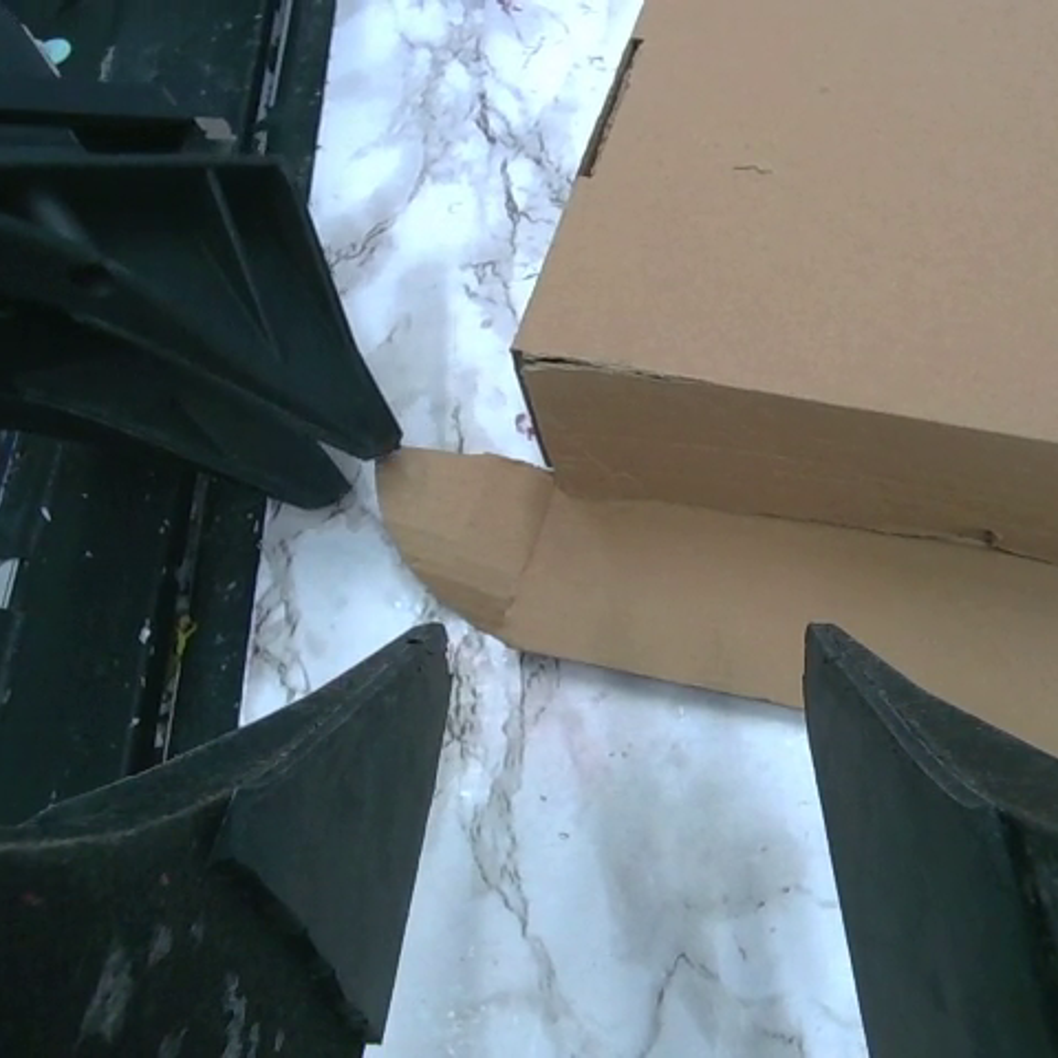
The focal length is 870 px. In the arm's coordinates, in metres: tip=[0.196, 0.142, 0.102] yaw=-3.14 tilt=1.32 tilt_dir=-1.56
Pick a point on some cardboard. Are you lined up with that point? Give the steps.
Cardboard: pixel (959, 270)
Going straight down, the gripper lands at: (649, 758)
Offset right in the picture ~ 0.081 m
Offset up in the picture ~ 0.106 m
Picture right, in the arm's axes = (cos(yaw), sin(yaw)) = (cos(-3.14), sin(-3.14)) = (-1.000, -0.002)
Picture up, in the arm's axes = (-sin(yaw), cos(yaw)) = (0.002, -1.000)
Move = offset right * picture right + offset up * picture up = 0.081 * (-1.000, -0.002) + 0.106 * (0.002, -1.000) = (-0.081, -0.106) m
Target = tip + move = (0.196, 0.142) + (-0.081, -0.106) = (0.115, 0.036) m
Length of the move = sqrt((-0.081)**2 + (-0.106)**2) = 0.133 m
Lined up (within 0.02 m)? 0.133 >= 0.02, so no
